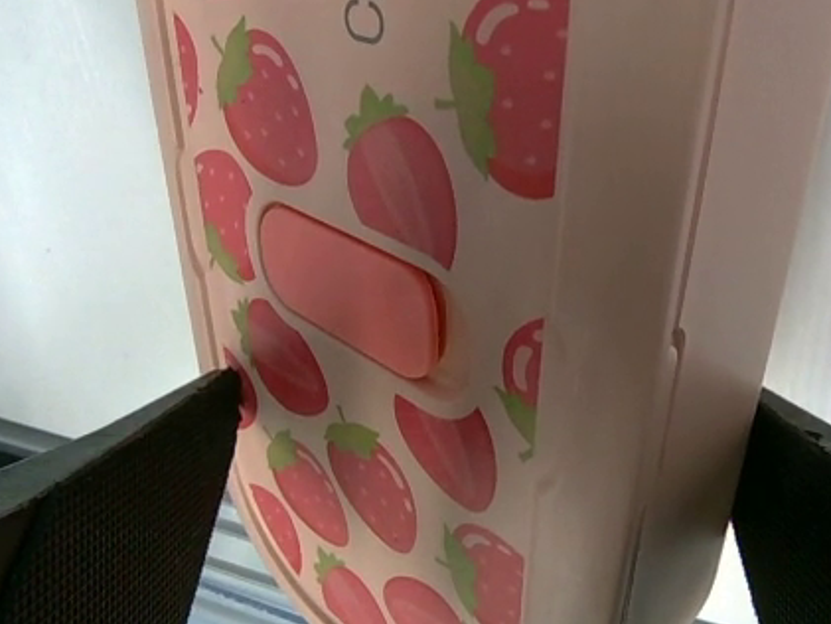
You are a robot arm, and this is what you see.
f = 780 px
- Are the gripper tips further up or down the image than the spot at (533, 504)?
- up
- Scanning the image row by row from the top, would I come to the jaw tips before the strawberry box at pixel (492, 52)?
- no
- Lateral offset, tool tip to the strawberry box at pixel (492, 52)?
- right by 0.4 cm
